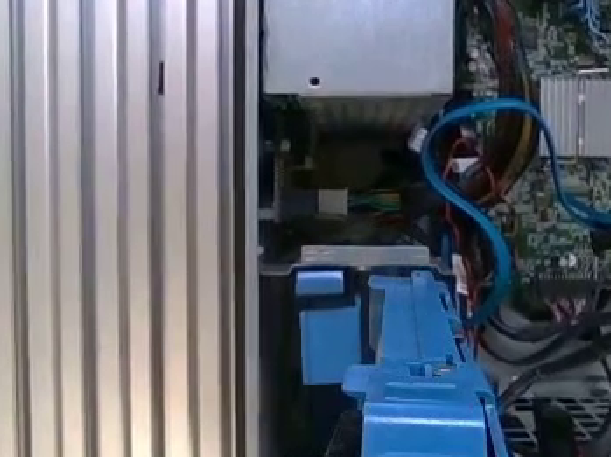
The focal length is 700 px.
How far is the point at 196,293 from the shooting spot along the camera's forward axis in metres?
0.398

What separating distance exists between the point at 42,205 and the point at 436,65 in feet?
0.856

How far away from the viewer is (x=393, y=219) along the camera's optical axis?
319mm

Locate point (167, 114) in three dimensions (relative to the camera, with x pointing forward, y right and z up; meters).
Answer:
(0.395, -0.077, 0.064)

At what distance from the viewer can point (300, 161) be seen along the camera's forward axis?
26.3 cm

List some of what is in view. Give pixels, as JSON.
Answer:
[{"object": "loose blue wire", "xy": [499, 249]}]

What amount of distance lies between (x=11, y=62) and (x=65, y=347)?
6.42 inches

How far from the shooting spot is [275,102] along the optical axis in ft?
0.795

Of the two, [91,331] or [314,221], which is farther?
[91,331]

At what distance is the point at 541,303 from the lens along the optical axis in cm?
36.5

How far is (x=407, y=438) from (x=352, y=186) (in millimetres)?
262

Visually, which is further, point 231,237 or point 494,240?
point 231,237

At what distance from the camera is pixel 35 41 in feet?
1.297

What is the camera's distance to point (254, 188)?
0.734 ft

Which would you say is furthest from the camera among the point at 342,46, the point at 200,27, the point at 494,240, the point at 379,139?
the point at 200,27

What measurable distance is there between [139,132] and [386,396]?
0.303m

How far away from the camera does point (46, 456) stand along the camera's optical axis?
15.85 inches

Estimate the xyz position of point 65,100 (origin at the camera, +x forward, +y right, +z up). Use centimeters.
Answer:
(39.6, -13.3, 7.1)
